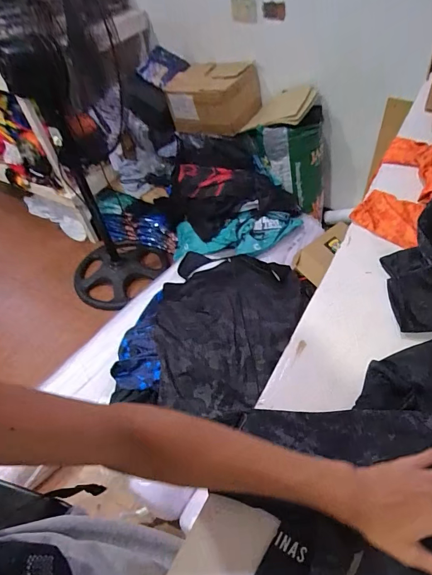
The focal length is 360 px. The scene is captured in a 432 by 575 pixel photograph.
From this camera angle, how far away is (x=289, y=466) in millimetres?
323

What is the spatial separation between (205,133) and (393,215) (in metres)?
1.347

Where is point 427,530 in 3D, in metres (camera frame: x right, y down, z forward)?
(0.207, 0.236, 0.289)

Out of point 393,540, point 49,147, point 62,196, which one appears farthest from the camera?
point 62,196

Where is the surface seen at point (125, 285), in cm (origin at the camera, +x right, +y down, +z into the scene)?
(-43.5, 1.2, 189.8)

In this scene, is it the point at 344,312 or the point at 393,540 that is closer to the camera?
the point at 393,540

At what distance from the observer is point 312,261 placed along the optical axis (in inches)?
56.38

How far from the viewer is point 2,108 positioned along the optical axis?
1810 millimetres

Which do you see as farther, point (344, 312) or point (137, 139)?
point (137, 139)

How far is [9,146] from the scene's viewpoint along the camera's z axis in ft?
6.192

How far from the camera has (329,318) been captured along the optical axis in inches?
21.20

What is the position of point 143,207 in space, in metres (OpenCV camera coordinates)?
(-0.347, -0.379, 1.987)

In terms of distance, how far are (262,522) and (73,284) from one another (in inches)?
68.21

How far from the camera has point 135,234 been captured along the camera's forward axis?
2.031m

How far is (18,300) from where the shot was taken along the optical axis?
192.6 cm

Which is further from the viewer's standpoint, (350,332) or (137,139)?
(137,139)

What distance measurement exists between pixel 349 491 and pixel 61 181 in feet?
6.071

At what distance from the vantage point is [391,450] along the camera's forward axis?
37.5 cm

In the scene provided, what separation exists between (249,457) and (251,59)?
2128 mm

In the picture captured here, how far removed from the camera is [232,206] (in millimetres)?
1705

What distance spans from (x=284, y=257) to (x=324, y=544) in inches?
53.91

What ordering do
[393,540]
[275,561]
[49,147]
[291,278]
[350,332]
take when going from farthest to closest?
[49,147] > [291,278] > [350,332] > [275,561] > [393,540]

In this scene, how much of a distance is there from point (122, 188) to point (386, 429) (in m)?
1.904
